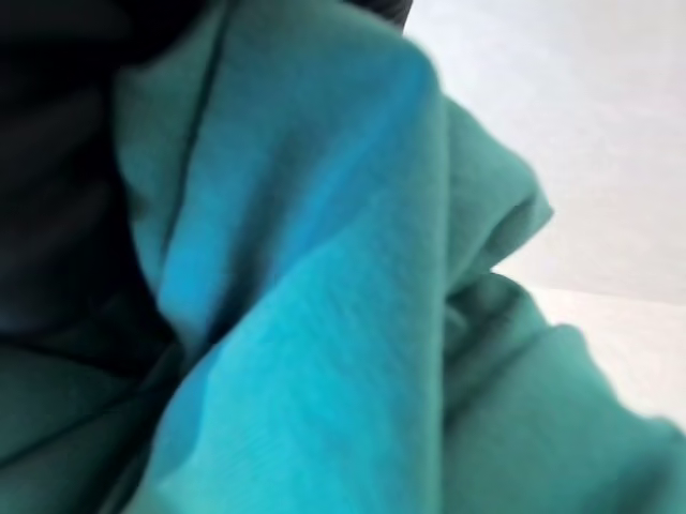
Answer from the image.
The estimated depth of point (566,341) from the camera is 2.5 inches.
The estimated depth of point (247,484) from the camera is 1.8 inches.
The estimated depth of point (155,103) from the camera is 2.0 inches.
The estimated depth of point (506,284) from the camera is 2.9 inches.
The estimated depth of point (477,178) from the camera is 2.5 inches.
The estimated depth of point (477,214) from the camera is 2.5 inches.
